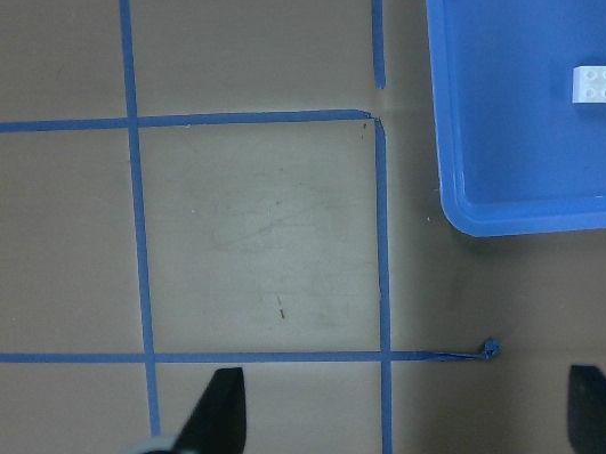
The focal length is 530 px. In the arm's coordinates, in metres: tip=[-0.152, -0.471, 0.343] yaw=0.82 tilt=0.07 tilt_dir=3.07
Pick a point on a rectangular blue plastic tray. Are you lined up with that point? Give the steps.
Rectangular blue plastic tray: at (531, 2)
Going straight down, the gripper lands at: (399, 219)
Offset right in the image: about 0.122 m
Offset up in the image: about 0.199 m
Image right, in the arm's axes = (cos(yaw), sin(yaw)) = (cos(0.82), sin(0.82)) = (0.682, 0.731)
Image up, in the arm's axes = (-sin(yaw), cos(yaw)) = (-0.731, 0.682)
Move = offset right * image right + offset up * image up = 0.122 * (0.682, 0.731) + 0.199 * (-0.731, 0.682) = (-0.062, 0.225) m
Goal = tip + move = (-0.152, -0.471) + (-0.062, 0.225) = (-0.214, -0.246) m
Distance to move = sqrt((-0.062)^2 + 0.225^2) = 0.233 m
Lined up (within 0.02 m)? 0.233 >= 0.02, so no
